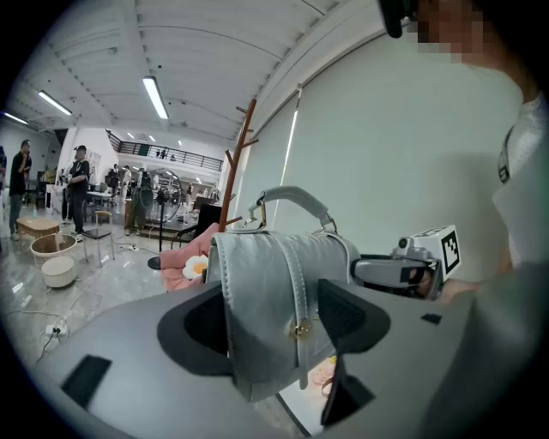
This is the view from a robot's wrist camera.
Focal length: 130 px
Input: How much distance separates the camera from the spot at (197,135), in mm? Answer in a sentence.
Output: From the lens, the spot at (197,135) is about 2290 millimetres away.
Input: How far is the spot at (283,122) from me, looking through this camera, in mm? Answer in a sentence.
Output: The range from the camera to the spot at (283,122) is 1209 millimetres.
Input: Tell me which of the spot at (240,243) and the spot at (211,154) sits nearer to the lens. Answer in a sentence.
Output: Of the spot at (240,243) and the spot at (211,154), the lower depth value goes to the spot at (240,243).
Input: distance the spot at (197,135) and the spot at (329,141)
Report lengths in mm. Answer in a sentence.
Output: Going straight from the spot at (197,135) to the spot at (329,141) covers 2950 millimetres.
